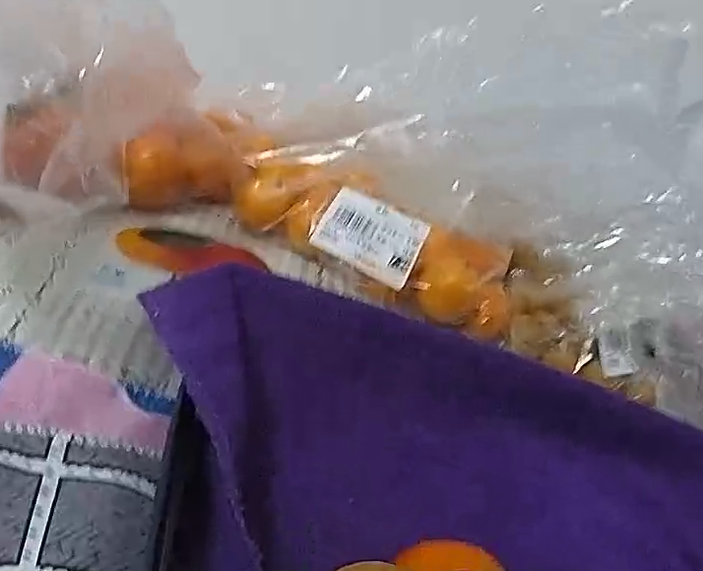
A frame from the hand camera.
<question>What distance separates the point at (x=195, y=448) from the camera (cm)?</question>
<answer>Roughly 15.7 centimetres</answer>
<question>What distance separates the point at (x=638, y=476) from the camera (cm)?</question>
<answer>Roughly 27.3 centimetres</answer>
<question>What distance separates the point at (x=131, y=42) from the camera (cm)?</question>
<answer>Roughly 24.2 centimetres</answer>
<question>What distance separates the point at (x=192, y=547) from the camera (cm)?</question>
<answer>Roughly 14.5 centimetres</answer>
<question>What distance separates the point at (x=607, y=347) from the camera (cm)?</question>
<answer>Roughly 32.5 centimetres</answer>
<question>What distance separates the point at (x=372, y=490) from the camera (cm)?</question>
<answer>Roughly 20.2 centimetres</answer>
